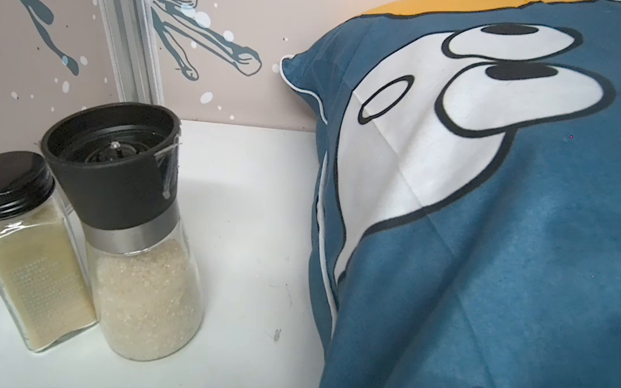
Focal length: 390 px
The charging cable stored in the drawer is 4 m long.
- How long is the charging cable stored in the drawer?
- 4 m long
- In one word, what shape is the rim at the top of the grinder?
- Round
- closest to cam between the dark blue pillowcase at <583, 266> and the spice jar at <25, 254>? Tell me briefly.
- That would be the dark blue pillowcase.
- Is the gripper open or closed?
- The gripper can't be seen in this photo, so it isn't possible to tell.
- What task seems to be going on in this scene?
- No clear task is under way; some household items are just resting on a white surface.
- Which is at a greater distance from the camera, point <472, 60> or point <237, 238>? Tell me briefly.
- point <237, 238>
